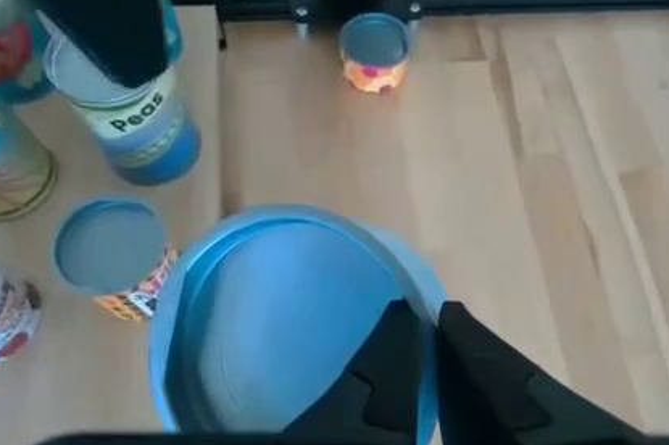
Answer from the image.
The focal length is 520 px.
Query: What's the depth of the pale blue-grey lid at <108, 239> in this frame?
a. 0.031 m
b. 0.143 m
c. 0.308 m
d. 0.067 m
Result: c
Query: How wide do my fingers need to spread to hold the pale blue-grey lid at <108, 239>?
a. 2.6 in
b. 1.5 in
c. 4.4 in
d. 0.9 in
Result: a
